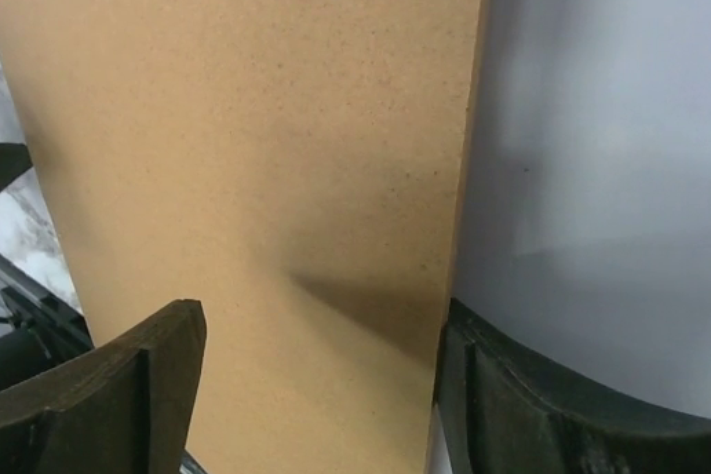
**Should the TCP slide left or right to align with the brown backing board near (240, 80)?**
left

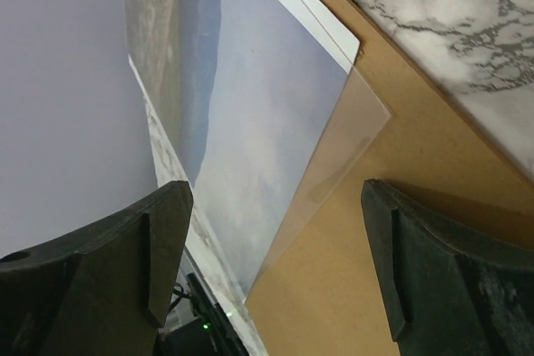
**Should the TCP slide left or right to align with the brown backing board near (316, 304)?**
right

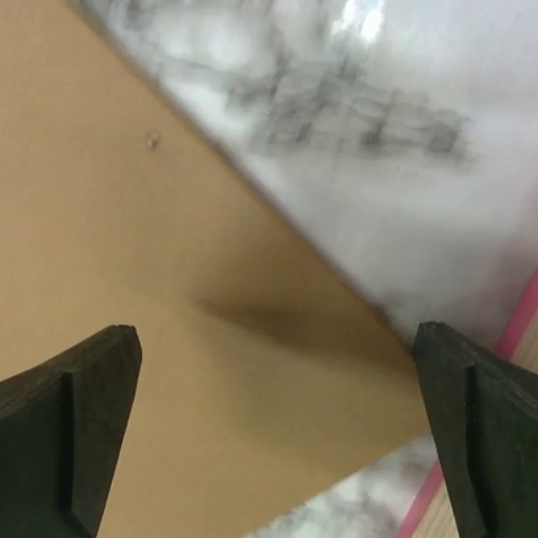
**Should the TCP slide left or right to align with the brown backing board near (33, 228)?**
left

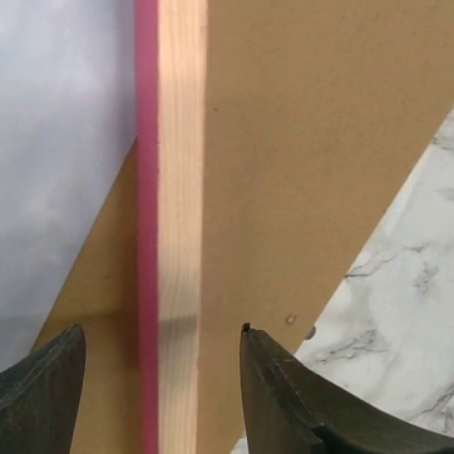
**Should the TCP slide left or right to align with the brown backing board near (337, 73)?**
right

